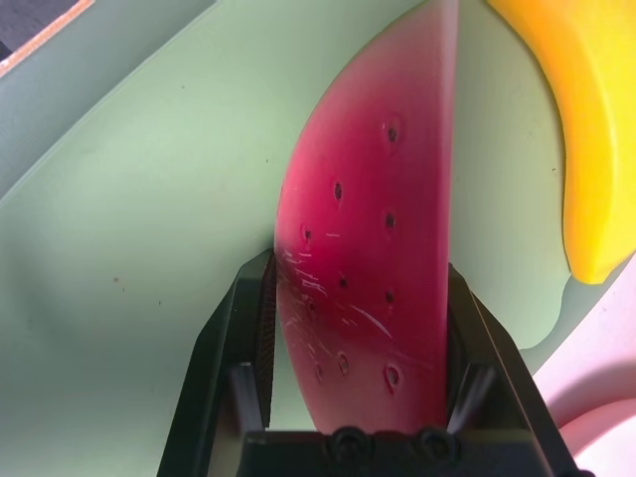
[request] I'd like the distance from the camera to the spot at pixel (634, 352). Answer in centimeters.
[reply] 19.5 cm.
[request] Where along the depth axis is the spot at pixel (295, 160), counting from the camera in centimeters?
[reply] 12.5 cm.
[request] If you measured straight from the spot at pixel (634, 352) to the spot at pixel (134, 326) with a ruler, what would you get in centimeters?
[reply] 23.2 cm.
[request] Estimate the camera's range to the spot at pixel (629, 229). Answer in centimeters.
[reply] 16.0 cm.
[request] Find the distance between the spot at pixel (100, 255) and the spot at pixel (411, 396). Answer in centimeters.
[reply] 9.9 cm.
[request] Give the depth of the spot at pixel (100, 255) relative to the camera. Answer in centimeters.
[reply] 12.1 cm.
